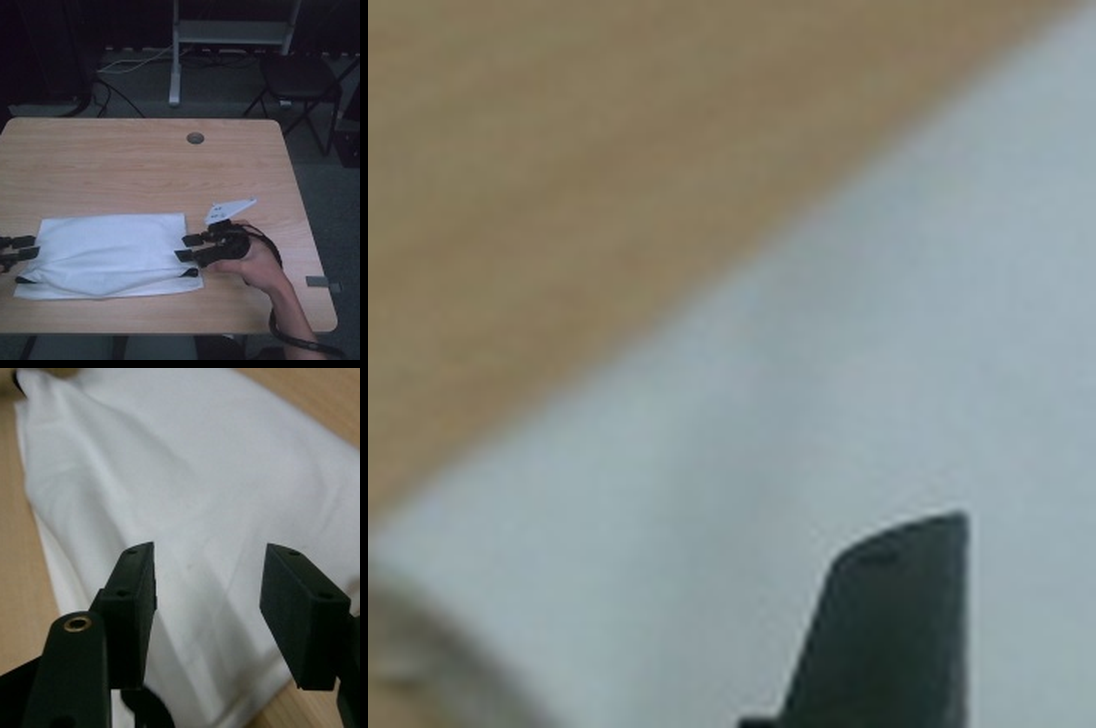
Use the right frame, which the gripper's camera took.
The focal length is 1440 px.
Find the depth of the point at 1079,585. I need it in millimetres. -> I'd estimate 172 mm.
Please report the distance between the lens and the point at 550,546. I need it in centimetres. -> Close to 18.0 cm.
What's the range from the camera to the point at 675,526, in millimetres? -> Roughly 181 mm from the viewpoint.
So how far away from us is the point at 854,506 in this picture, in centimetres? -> Looks like 18.2 cm.
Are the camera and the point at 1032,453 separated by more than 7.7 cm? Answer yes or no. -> Yes
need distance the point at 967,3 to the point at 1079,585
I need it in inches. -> Close to 6.0 in.
